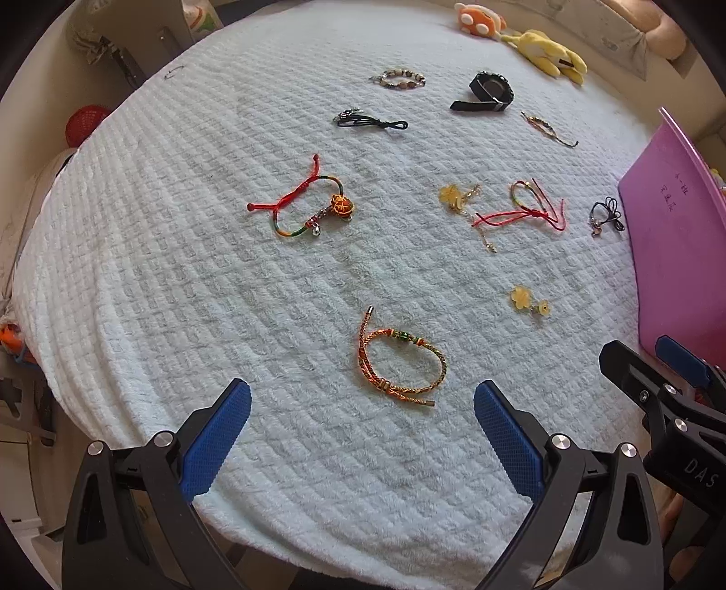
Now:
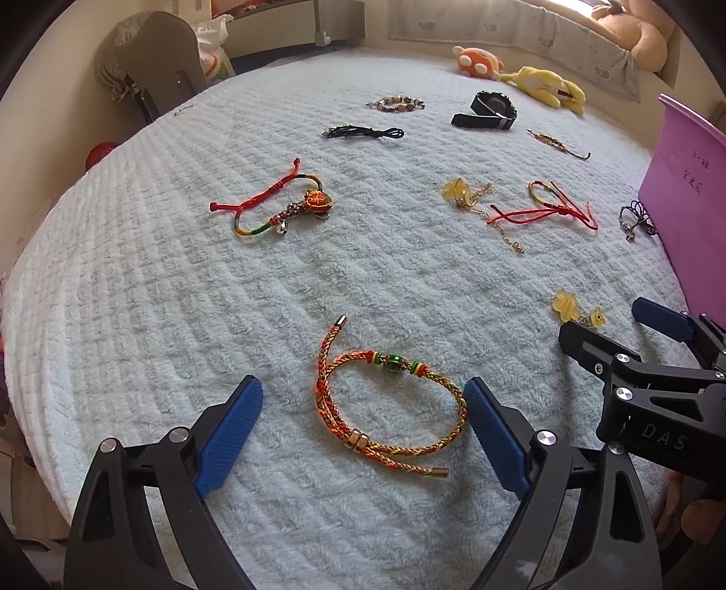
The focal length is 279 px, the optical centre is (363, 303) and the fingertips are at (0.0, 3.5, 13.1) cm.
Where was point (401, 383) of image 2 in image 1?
[407, 348]
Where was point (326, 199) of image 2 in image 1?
[349, 205]
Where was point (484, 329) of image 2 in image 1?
[461, 313]
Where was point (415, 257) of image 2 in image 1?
[417, 256]
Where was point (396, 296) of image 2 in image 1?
[404, 289]
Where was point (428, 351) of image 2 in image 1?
[424, 328]
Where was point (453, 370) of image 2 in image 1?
[440, 339]
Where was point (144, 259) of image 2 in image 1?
[191, 256]
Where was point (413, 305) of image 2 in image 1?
[415, 296]
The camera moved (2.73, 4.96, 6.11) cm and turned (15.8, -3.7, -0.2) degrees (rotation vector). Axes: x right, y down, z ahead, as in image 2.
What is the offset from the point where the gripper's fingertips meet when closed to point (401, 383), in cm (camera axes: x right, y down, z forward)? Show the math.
Same point in image 1: (407, 348)
Lens distortion: small
Without the rotation = (407, 348) rotated by (-15.8, 3.7, 0.2) degrees = (430, 434)
Parallax in y = 434 − 383 = 51 px
Pixels from centre = 434 − 303 = 131 px
Depth = (focal length × move down − pixels from centre × move ahead) / parallax = (279 × 4.96 − 131 × 6.11) / 51 = (1383.84 − 800.41) / 51 = 583.43 / 51 = 11.4 cm
Right of the camera = (x − centre x) × depth / focal length = (401 − 363) × 11.4 / 279 = 1.6 cm
Down from the camera = (y − centre y) × depth / focal length = (383 − 303) × 11.4 / 279 = 3.3 cm
Offset = (right, down, depth) − fingertips = (1.6, 3.3, 11.4) − (0.0, 3.5, 13.1) = (1.6, -0.2, -1.7) cm
Between the fingers? yes
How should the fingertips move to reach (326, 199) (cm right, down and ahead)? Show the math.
Same point in image 1: (349, 205)
Lens distortion: small
Without the rotation = (349, 205) rotated by (-15.8, 3.7, 0.2) degrees = (368, 286)
Parallax in y = 286 − 199 = 87 px
Pixels from centre = 286 − 303 = -17 px
Depth = (focal length × move down − pixels from centre × move ahead) / parallax = (279 × 4.96 − (-17) × 6.11) / 87 = (1383.84 − (-103.87)) / 87 = 1487.71 / 87 = 17.1 cm
Right of the camera ≈ -2.4 cm
Down from the camera ≈ -6.8 cm
Offset = (right, down, depth) − fingertips = (-2.4, -6.8, 17.1) − (0.0, 3.5, 13.1) = (-2.4, -10.3, 4.0) cm
Between the fingers? no
